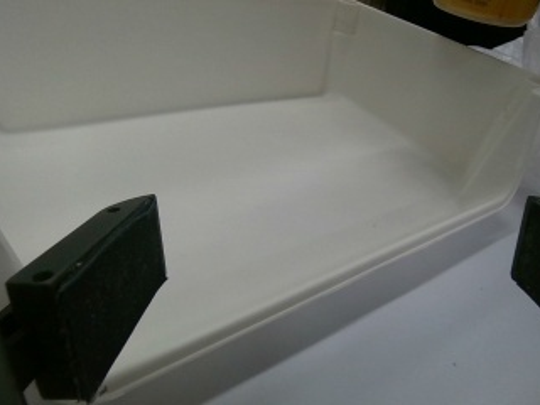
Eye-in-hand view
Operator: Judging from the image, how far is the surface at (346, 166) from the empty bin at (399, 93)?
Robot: 8.3 cm.
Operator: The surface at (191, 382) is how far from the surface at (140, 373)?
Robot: 3.7 cm.
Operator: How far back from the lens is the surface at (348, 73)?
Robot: 32.3 cm.
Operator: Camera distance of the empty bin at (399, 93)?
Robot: 28.2 cm.
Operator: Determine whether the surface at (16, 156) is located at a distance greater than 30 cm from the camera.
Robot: No.
